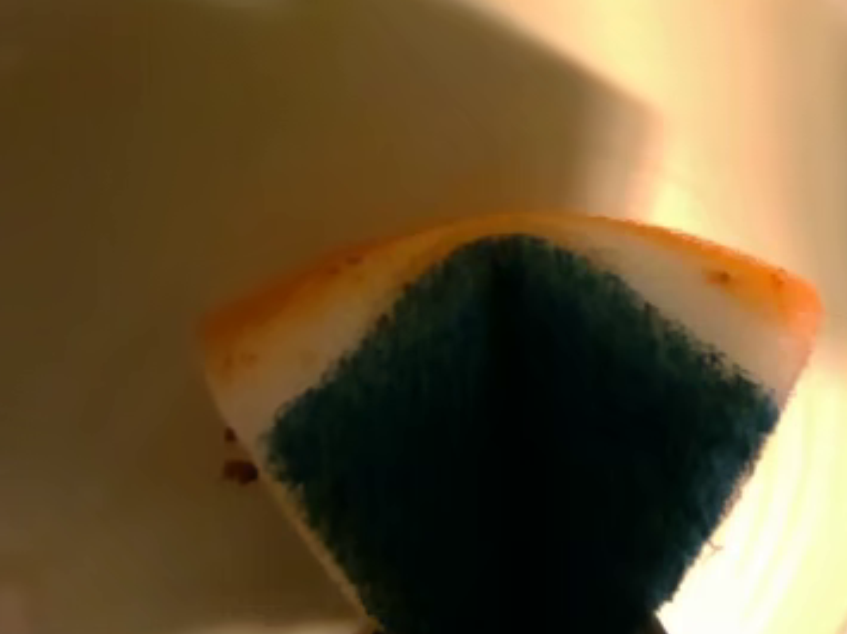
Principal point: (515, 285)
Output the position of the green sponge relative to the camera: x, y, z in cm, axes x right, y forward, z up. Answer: [0.0, 6.1, -1.3]
